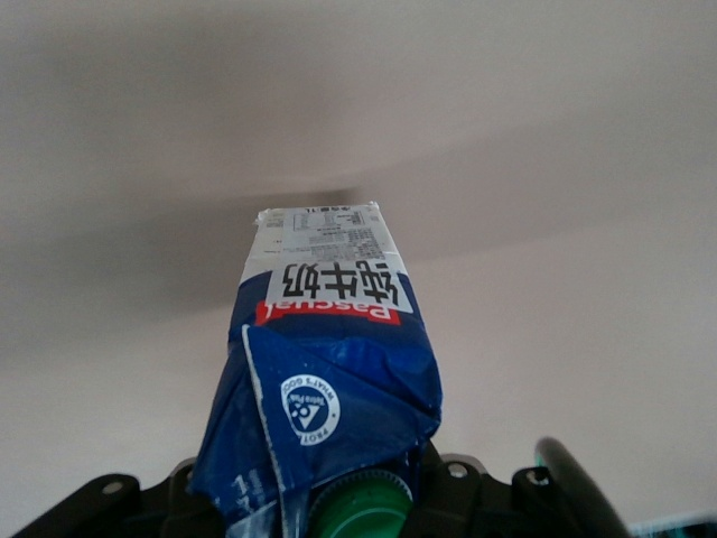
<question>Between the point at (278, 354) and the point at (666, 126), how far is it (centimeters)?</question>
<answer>Somewhere around 34.2 cm.</answer>
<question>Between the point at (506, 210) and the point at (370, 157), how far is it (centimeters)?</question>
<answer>Somewhere around 11.9 cm.</answer>
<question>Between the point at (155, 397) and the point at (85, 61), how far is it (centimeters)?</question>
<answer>Somewhere around 28.7 cm.</answer>
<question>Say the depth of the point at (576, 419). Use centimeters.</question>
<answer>Looks like 51.2 cm.</answer>
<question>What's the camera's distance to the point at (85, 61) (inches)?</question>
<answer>I'd say 9.8 in.</answer>
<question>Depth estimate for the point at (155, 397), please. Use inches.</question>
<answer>Somewhere near 15.9 in.</answer>
